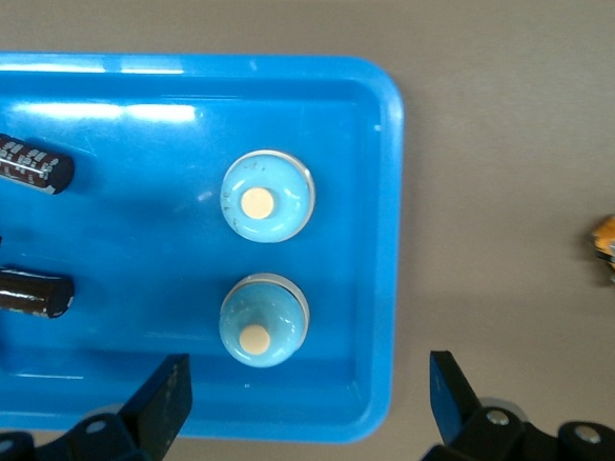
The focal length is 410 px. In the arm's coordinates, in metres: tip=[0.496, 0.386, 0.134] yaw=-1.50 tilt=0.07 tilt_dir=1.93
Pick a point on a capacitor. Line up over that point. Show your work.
Capacitor: pixel (47, 172)
Spot straight below the gripper: (332, 267)
Offset right in the picture ≈ -0.183 m
Offset up in the picture ≈ 0.074 m
Picture right, in the arm's axes = (cos(yaw), sin(yaw)) = (cos(-1.50), sin(-1.50)) = (0.071, -0.997)
Picture up, in the arm's axes = (-sin(yaw), cos(yaw)) = (0.997, 0.071)
Move = offset right × picture right + offset up × picture up = -0.183 × (0.071, -0.997) + 0.074 × (0.997, 0.071) = (0.061, 0.188) m
Target = tip + move = (0.496, 0.386) + (0.061, 0.188) = (0.557, 0.574) m
Distance to move = √(0.061² + 0.188²) = 0.198 m
Lined up to begin with (within 0.02 m)? 0.198 ≥ 0.02, so no
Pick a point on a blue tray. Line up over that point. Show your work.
Blue tray: pixel (152, 127)
Spot straight below the gripper: (332, 267)
Offset right in the picture ≈ -0.126 m
Offset up in the picture ≈ 0.103 m
Picture right, in the arm's axes = (cos(yaw), sin(yaw)) = (cos(-1.50), sin(-1.50)) = (0.071, -0.997)
Picture up, in the arm's axes = (-sin(yaw), cos(yaw)) = (0.997, 0.071)
Move = offset right × picture right + offset up × picture up = -0.126 × (0.071, -0.997) + 0.103 × (0.997, 0.071) = (0.094, 0.133) m
Target = tip + move = (0.496, 0.386) + (0.094, 0.133) = (0.590, 0.519) m
Distance to move = √(0.094² + 0.133²) = 0.163 m
Lined up to begin with (within 0.02 m)? 0.163 ≥ 0.02, so no
